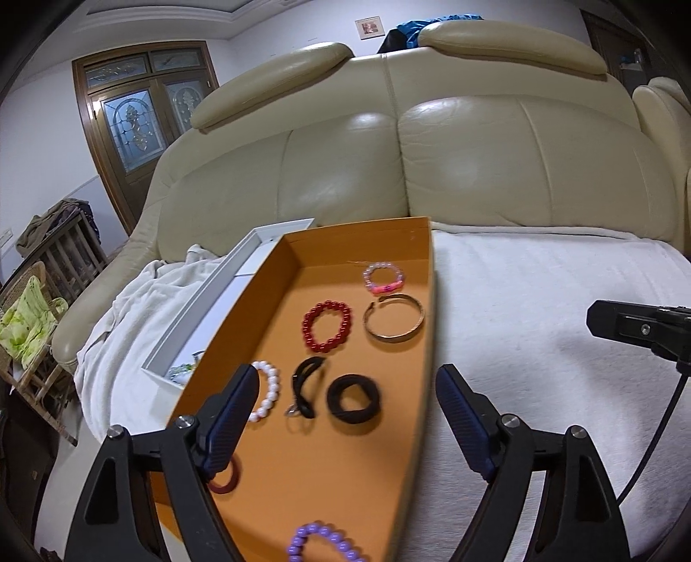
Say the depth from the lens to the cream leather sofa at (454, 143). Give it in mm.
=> 371 millimetres
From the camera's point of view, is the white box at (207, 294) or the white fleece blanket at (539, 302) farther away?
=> the white box
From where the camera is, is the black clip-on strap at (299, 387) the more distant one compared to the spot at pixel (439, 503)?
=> yes
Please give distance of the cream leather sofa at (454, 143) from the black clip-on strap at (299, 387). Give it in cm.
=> 43.7 centimetres
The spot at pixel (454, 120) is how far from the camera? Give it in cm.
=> 36.6 centimetres
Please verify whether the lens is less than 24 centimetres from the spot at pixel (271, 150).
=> no
